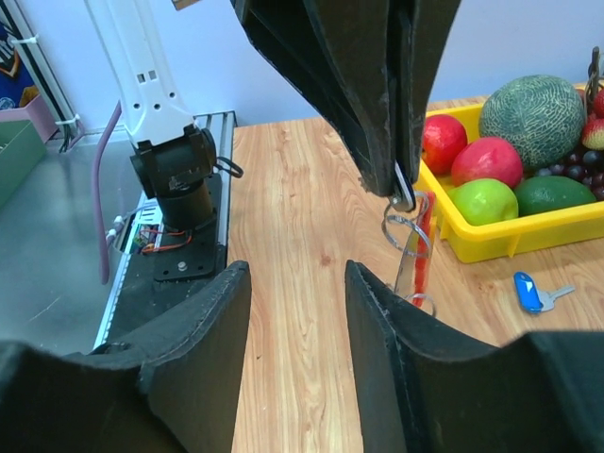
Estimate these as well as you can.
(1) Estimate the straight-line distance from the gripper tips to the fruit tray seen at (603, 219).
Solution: My estimate: 0.426 m.
